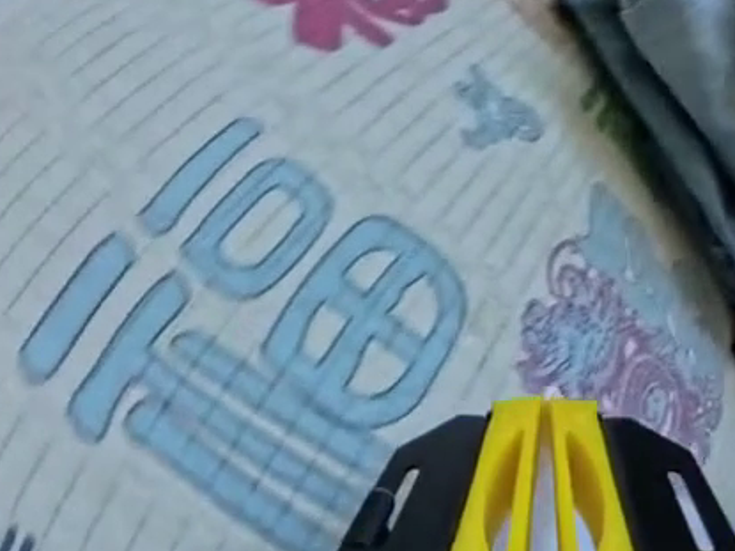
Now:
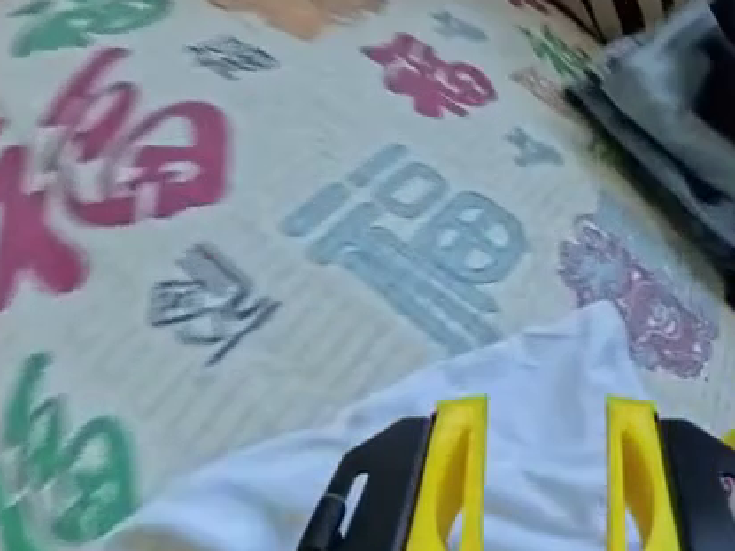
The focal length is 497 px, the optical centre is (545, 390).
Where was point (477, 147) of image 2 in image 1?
[399, 114]
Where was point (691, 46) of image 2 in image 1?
out of view
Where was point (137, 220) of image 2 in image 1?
out of view
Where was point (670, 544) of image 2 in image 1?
moved
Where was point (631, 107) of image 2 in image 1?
[659, 54]
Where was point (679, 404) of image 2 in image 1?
hidden
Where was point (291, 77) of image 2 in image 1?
out of view
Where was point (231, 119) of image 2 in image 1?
out of view
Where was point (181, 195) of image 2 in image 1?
out of view
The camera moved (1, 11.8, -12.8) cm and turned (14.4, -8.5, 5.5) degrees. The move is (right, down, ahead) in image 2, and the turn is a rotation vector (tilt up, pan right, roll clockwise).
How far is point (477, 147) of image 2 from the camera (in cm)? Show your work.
Same point in image 1: (399, 114)
Lens distortion: too large to triangulate
Depth ≈ 33.7 cm
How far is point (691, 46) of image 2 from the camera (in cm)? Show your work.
Same point in image 1: out of view, so can't triangulate
Depth ≈ 39.6 cm
